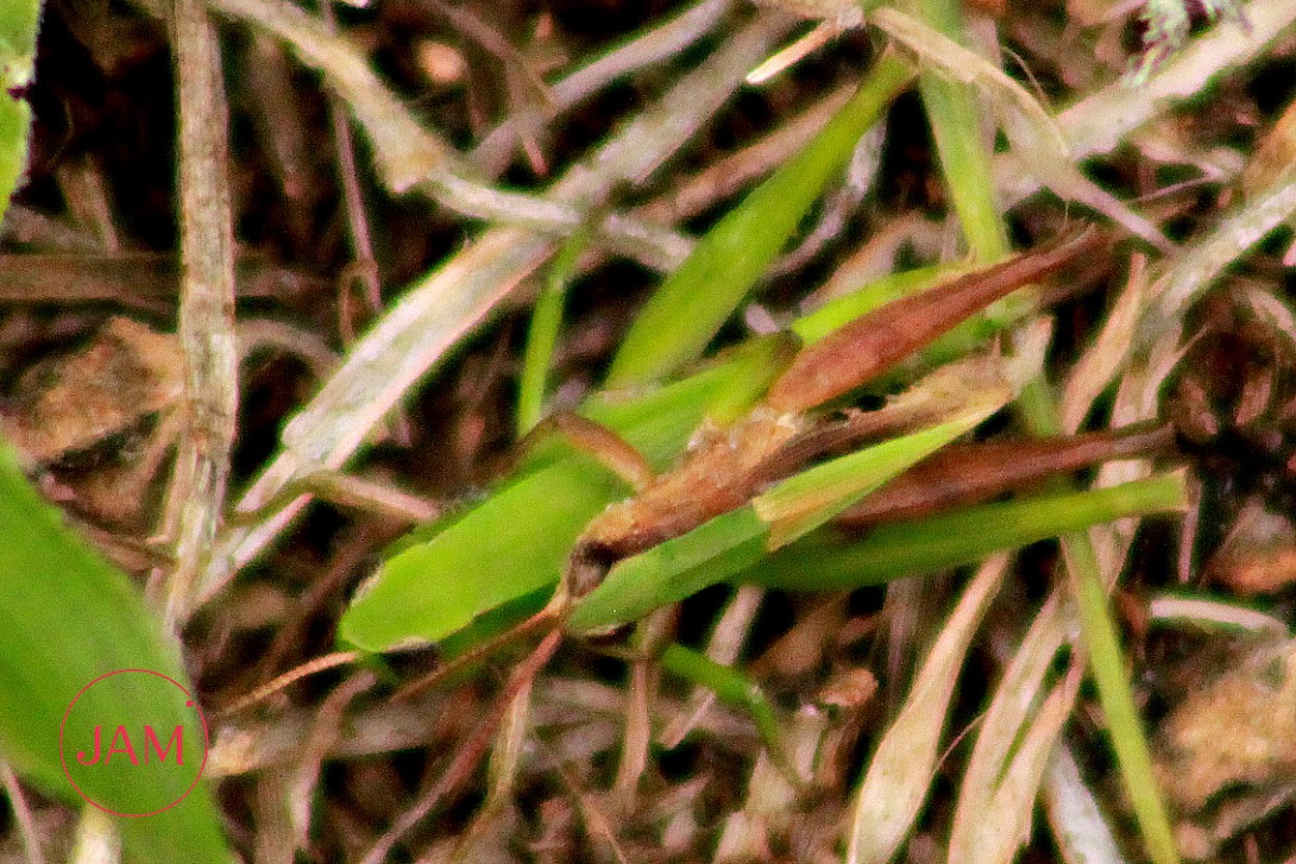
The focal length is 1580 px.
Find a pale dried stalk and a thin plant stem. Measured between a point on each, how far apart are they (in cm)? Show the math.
Pale dried stalk: pixel (472, 294), depth: about 5.3 cm
Thin plant stem: pixel (545, 333), depth: about 5.3 cm
Offset in the image plane: about 0.3 cm
Depth offset = 5.3 - 5.3 = 0.0 cm
Distance = sqrt(offset in the image plane^2 + depth offset^2) = sqrt(0.3^2 + 0.0^2) = 0.3 cm
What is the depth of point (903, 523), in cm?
5.0
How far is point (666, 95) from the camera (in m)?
0.06
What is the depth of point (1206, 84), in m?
0.05
